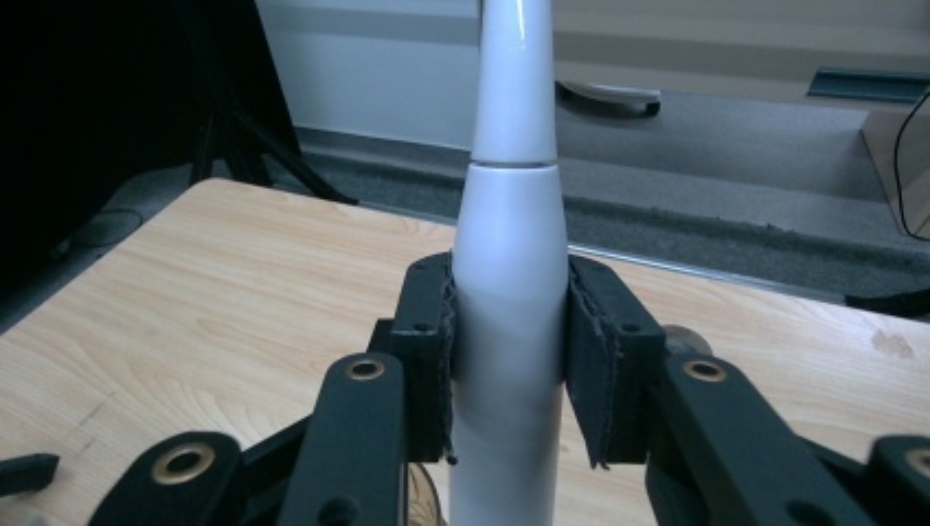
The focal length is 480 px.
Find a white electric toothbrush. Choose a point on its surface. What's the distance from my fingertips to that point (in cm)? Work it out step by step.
Where the fingertips would meet: pixel (501, 290), depth ≈ 11.2 cm
White electric toothbrush: pixel (509, 318), depth ≈ 8.7 cm
Ahead = object depth − fingertip depth = 8.7 − 11.2 = -2.5 cm
Right of the fingertips ≈ -0.1 cm
Down from the fingertips ≈ 0.4 cm
Total distance = √(ahead² + right² + down²) = √((-2.5)² + (-0.1)² + 0.4²) = 2.5 cm
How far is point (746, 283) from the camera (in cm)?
111.0
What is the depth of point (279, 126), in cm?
144.0
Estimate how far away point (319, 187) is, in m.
1.33
